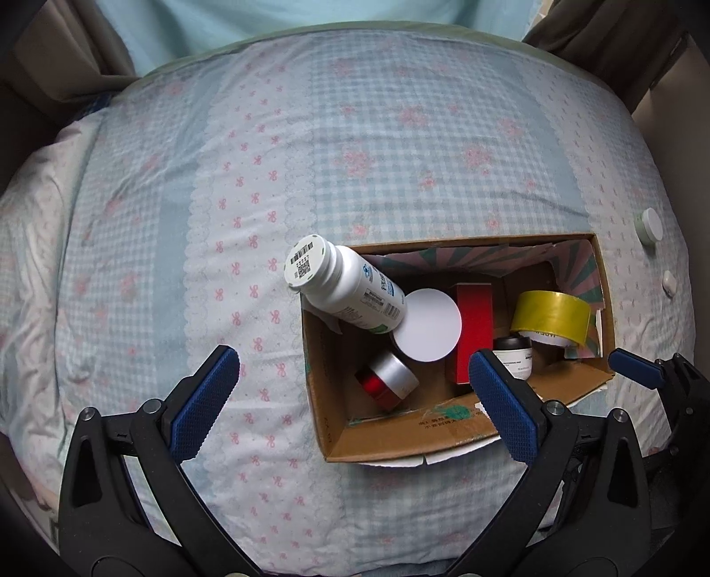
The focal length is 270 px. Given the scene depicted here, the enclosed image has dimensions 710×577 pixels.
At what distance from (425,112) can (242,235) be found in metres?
0.32

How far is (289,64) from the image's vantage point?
0.38m

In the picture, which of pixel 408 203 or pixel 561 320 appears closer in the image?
pixel 561 320

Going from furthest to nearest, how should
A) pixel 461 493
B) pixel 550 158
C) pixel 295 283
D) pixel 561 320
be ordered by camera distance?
pixel 550 158 → pixel 461 493 → pixel 561 320 → pixel 295 283

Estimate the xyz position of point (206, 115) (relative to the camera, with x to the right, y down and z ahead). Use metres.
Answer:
(-0.255, -0.267, 0.360)

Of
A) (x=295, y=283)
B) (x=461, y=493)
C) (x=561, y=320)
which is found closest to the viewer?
(x=295, y=283)

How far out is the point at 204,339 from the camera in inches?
11.42

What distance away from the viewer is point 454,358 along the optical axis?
0.839 feet

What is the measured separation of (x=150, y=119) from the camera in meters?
0.37

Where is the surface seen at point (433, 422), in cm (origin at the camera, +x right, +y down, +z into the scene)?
(7.4, 14.1, 21.9)

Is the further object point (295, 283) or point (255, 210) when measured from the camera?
point (255, 210)

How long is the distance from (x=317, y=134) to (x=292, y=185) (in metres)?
0.09

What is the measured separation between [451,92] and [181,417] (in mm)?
503

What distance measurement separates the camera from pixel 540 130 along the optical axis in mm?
349

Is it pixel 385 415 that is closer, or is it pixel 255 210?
pixel 385 415

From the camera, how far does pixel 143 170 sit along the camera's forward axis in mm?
344

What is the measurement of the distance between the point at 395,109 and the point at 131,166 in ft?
1.55

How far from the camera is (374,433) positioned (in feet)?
0.73

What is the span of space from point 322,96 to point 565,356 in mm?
510

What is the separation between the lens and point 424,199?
1.057ft

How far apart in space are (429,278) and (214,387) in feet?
0.83

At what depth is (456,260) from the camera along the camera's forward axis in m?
0.26

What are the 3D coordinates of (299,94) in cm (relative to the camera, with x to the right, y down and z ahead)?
(-8.9, -28.2, 36.3)
